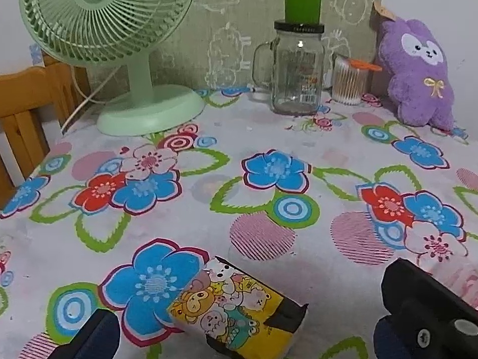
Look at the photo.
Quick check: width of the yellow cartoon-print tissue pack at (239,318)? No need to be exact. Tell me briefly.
Somewhere near 5 cm.
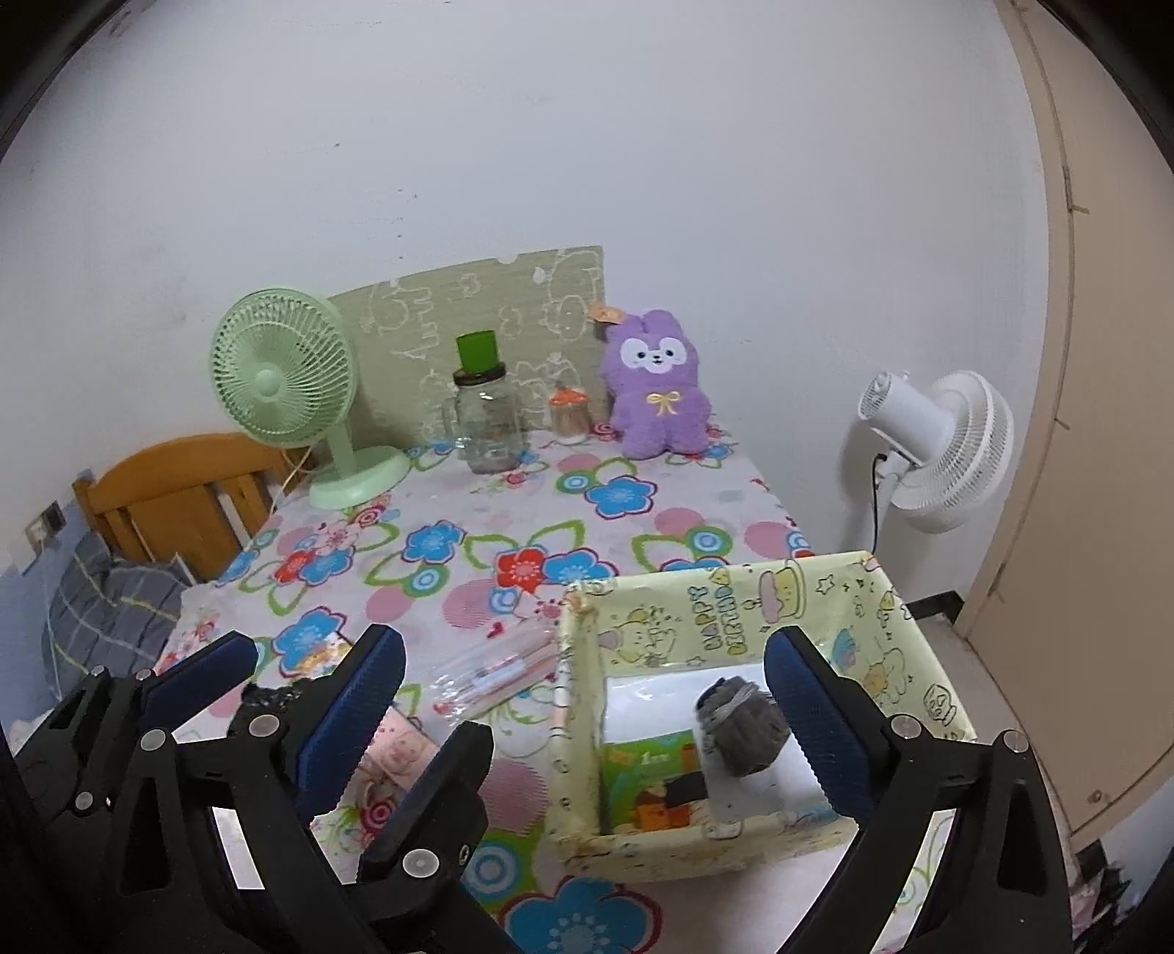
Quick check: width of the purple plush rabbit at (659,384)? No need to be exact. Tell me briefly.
Somewhere near 13 cm.
